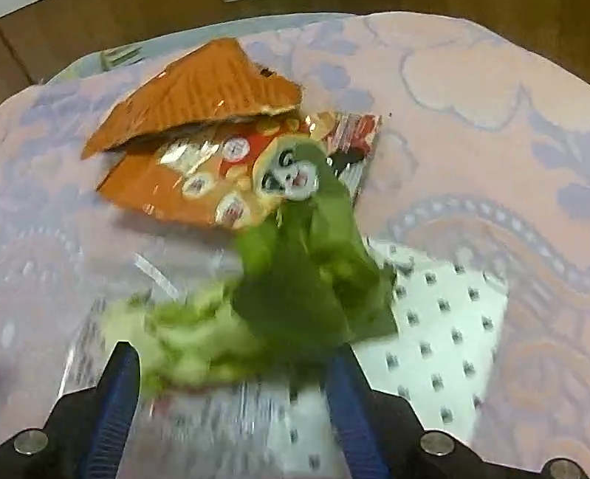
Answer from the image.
depth reading for pixel (131, 289): 0.181 meters
camera range to pixel (37, 423): 0.153 meters
viewer distance to pixel (96, 137): 0.207 meters
pixel (330, 232) or pixel (13, 203) nearer camera: pixel (330, 232)
pixel (134, 109) range from camera: 0.211 meters
pixel (497, 254) depth from viewpoint: 0.161 meters
